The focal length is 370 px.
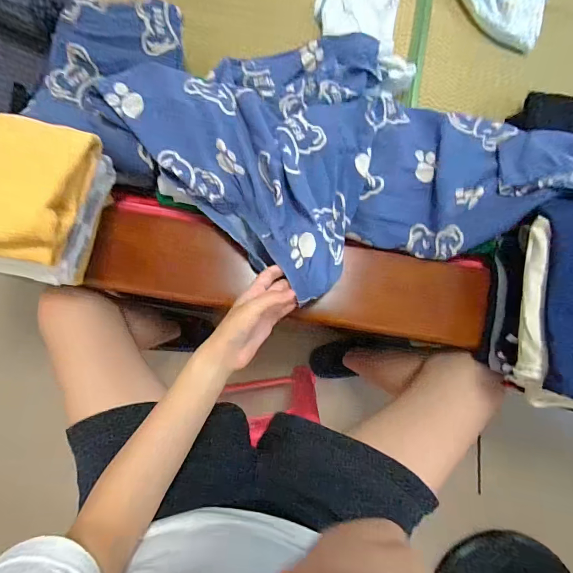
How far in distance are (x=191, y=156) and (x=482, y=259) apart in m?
0.446

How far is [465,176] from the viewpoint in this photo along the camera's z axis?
528 mm

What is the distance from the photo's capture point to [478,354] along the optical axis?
1.762ft

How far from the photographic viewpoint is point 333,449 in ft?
1.580

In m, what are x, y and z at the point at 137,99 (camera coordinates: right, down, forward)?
(-0.195, -0.244, 0.483)

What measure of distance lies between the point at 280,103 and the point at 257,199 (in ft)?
0.477

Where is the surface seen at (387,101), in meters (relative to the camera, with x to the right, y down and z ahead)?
(0.146, -0.269, 0.547)

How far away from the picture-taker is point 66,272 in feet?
1.481

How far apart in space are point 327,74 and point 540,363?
0.480 m

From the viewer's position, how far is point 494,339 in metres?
0.522

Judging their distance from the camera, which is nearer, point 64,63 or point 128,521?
point 128,521

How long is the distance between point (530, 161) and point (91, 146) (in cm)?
56.3

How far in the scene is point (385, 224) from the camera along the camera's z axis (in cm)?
54.6

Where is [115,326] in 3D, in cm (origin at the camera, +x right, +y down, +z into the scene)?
(-25.7, 6.0, 54.4)

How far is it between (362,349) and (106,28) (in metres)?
0.725

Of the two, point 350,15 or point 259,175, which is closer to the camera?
point 259,175

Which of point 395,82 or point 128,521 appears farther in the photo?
point 395,82

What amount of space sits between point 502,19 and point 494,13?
0.056 feet

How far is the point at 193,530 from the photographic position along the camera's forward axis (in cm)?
38.1

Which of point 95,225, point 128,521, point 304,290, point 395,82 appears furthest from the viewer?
point 395,82

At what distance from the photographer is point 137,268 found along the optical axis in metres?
0.545

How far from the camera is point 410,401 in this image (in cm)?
56.5

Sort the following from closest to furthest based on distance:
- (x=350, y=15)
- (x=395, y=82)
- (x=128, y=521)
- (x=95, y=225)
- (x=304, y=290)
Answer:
1. (x=128, y=521)
2. (x=304, y=290)
3. (x=95, y=225)
4. (x=395, y=82)
5. (x=350, y=15)
